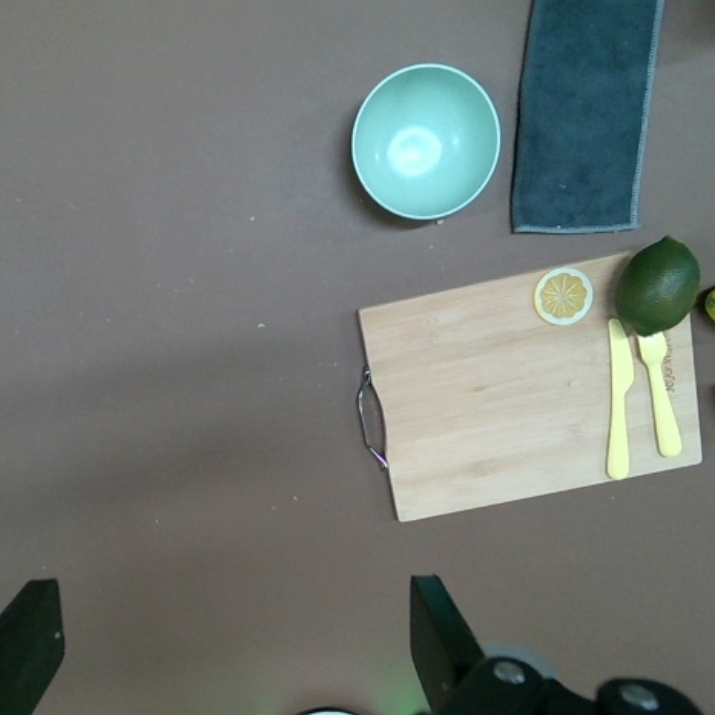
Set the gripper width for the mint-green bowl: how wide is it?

0.133 meters

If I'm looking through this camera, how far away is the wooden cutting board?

0.615 meters

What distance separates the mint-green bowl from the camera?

0.567 meters

